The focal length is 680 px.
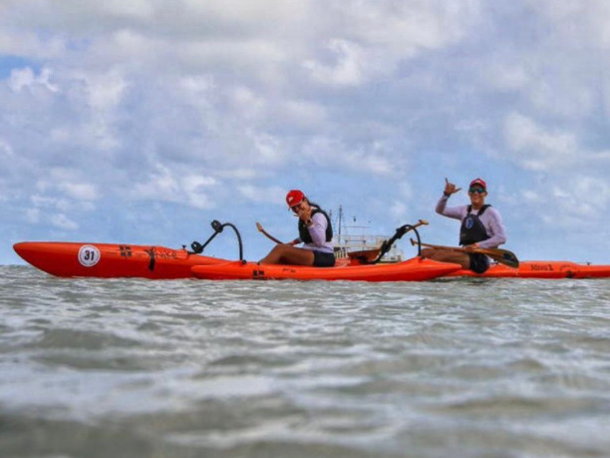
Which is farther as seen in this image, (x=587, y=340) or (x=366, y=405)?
(x=587, y=340)

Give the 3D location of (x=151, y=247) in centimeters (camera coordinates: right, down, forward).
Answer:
(-257, 32, 1135)

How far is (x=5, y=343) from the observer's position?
155 inches

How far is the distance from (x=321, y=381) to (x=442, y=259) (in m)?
9.88

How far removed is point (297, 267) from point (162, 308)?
17.0ft

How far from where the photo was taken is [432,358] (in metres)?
3.66

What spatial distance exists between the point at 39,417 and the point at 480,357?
2331mm

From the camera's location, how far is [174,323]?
4881mm

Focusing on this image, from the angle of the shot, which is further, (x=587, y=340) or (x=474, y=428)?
(x=587, y=340)

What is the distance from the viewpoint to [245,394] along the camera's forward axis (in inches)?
108

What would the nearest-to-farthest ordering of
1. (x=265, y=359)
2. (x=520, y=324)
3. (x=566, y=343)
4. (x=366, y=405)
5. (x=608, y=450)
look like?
(x=608, y=450) < (x=366, y=405) < (x=265, y=359) < (x=566, y=343) < (x=520, y=324)

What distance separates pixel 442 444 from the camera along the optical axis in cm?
216

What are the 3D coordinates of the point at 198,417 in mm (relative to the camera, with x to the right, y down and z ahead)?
(-375, 666, 2400)

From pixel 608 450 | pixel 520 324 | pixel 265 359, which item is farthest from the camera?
pixel 520 324

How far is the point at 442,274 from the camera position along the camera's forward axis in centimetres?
1186

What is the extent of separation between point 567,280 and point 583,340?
920cm

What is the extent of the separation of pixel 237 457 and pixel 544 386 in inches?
65.2

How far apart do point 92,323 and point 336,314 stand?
1982 millimetres

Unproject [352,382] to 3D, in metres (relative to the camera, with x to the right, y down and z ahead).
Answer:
(0.21, 0.68, 3.03)

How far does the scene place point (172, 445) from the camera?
2.11 m

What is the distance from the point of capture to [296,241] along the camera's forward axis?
40.3ft

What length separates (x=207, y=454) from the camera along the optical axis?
6.69 feet
